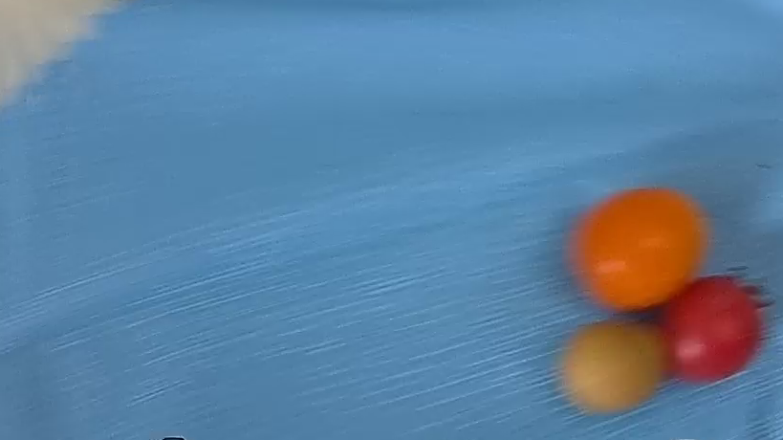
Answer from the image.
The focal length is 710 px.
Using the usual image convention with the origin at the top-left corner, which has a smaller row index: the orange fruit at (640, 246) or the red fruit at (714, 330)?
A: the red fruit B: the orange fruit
B
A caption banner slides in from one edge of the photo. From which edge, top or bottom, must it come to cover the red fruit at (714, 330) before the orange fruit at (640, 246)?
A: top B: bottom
B
